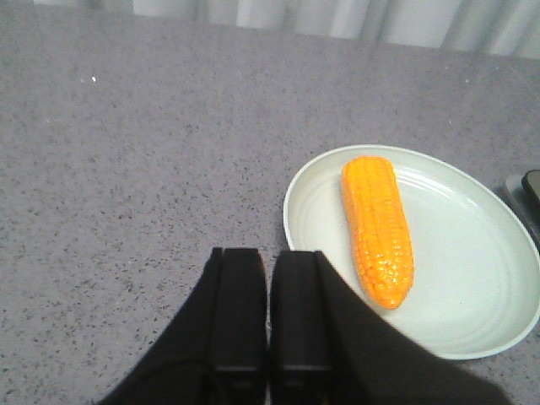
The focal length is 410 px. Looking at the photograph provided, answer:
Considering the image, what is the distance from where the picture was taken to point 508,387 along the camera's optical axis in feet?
0.878

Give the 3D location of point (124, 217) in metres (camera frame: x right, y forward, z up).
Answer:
(-0.115, 0.326, -0.026)

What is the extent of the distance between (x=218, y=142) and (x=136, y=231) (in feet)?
0.427

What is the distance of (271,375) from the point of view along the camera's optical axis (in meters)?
0.080

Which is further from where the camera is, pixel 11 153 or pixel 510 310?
pixel 11 153

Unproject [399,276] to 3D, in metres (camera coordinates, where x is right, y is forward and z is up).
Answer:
(0.087, 0.281, -0.063)

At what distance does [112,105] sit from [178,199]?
15.1 cm

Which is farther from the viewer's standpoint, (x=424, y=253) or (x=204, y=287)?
(x=424, y=253)

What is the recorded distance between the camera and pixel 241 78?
0.502 meters

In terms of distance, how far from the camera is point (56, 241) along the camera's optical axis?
302 millimetres

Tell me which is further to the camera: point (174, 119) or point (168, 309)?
point (174, 119)

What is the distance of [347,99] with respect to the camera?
0.500 metres

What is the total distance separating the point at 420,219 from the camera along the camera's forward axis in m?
0.358

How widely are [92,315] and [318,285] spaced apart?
0.217m

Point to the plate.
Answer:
[473, 279]

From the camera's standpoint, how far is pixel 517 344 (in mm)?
291

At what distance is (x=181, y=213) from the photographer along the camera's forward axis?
33.7cm

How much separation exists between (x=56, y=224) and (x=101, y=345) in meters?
0.108
